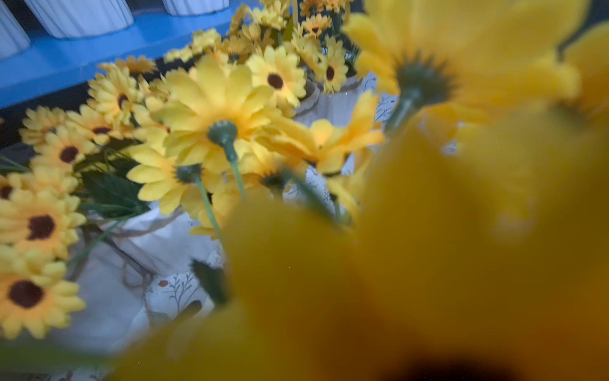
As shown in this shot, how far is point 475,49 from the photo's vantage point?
60mm

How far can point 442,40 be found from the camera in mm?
63

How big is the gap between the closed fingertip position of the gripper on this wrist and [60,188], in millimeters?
145

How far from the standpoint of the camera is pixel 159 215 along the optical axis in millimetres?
163

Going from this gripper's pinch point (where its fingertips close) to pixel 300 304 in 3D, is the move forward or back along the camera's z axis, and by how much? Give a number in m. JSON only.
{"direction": "back", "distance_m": 0.042}

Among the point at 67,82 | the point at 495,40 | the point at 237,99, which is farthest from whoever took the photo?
the point at 67,82

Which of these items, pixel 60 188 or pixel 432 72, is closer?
pixel 432 72

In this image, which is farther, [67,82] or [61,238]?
[67,82]

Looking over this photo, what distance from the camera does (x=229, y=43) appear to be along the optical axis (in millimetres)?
214

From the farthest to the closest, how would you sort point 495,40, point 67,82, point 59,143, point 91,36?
point 91,36 > point 67,82 > point 59,143 > point 495,40

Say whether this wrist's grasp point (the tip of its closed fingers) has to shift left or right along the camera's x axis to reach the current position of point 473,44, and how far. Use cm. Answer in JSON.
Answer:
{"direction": "right", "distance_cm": 4.7}

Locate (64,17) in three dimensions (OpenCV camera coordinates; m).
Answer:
(-0.251, -0.170, 0.223)

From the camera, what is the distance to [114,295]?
0.17 metres

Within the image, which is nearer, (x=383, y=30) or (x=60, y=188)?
(x=383, y=30)

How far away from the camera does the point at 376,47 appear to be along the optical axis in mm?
72

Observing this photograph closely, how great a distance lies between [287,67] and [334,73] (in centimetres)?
7.2

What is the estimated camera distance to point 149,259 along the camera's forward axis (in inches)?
7.18

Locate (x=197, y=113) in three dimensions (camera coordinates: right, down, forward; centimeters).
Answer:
(-5.0, -3.4, 10.1)

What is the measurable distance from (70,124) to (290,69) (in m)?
0.15

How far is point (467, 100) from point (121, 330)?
26.6cm

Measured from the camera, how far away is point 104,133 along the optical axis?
5.82 inches

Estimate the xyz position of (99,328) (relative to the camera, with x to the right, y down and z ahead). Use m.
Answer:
(-0.154, 0.097, 0.159)

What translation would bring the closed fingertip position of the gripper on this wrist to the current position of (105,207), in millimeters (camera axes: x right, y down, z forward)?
(-141, -39, 56)

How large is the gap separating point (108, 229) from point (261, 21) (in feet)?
0.66

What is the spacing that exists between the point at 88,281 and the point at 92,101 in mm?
117

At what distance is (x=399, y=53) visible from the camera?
0.229ft
